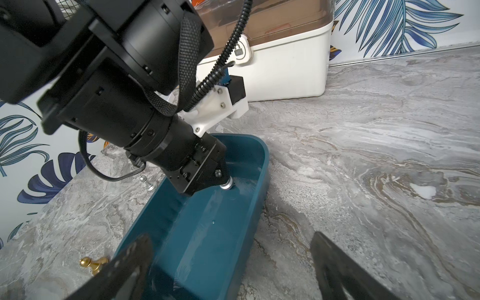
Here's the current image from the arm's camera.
Query: Please report the distance between the fingertips and the glossy storage box at column 200, row 229.
Result: 19.2 centimetres
